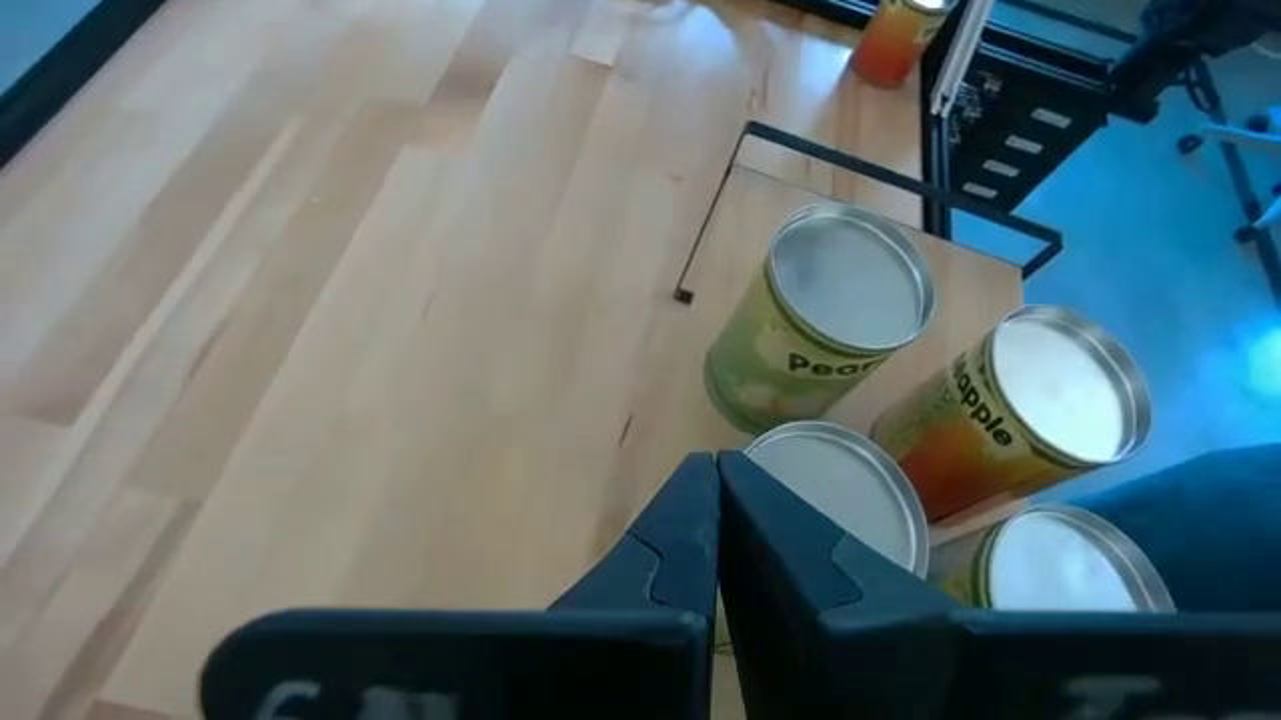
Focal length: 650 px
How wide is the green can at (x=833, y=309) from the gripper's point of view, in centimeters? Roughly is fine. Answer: Approx. 6 cm.
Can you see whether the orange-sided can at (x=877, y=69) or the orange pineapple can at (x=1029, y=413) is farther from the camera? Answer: The orange-sided can.
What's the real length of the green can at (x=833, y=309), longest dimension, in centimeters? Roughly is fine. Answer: Approx. 11 cm.
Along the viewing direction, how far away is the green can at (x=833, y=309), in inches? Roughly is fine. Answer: Approx. 10 in.
